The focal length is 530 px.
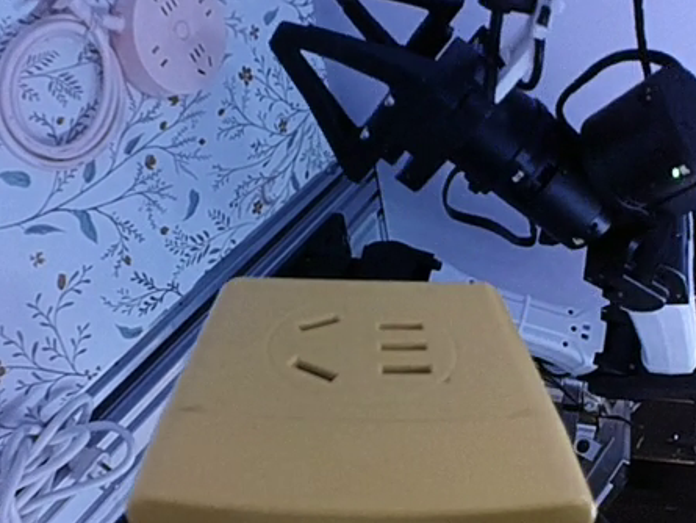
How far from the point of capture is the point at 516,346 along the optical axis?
86mm

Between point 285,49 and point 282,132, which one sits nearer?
point 285,49

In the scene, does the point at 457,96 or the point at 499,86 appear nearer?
the point at 457,96

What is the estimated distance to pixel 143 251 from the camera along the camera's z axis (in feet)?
1.305

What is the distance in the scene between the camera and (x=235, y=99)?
471mm

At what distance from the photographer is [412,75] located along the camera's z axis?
0.209m

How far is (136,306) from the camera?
39.6cm

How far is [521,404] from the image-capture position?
7.2cm

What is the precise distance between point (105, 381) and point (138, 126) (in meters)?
0.196

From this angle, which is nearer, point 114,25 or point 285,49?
point 285,49

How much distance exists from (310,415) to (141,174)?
0.362 metres

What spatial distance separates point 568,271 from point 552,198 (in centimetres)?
47.7

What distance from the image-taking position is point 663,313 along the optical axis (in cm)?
34.4

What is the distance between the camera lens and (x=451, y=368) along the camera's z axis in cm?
8.1

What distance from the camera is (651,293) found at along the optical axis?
11.19 inches

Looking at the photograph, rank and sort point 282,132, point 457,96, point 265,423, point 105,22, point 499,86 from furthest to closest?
point 282,132
point 105,22
point 499,86
point 457,96
point 265,423

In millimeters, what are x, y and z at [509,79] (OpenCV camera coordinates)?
(78, -86, 237)

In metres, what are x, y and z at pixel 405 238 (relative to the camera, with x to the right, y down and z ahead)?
(0.086, -0.034, 0.794)

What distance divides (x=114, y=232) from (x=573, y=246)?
31.4cm

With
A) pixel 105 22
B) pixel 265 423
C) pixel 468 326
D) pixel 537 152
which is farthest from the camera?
pixel 105 22

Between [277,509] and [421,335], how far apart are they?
42 millimetres

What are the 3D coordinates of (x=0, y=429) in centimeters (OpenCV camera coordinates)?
(-22.9, 11.6, 29.3)

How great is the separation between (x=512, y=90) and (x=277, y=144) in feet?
1.065
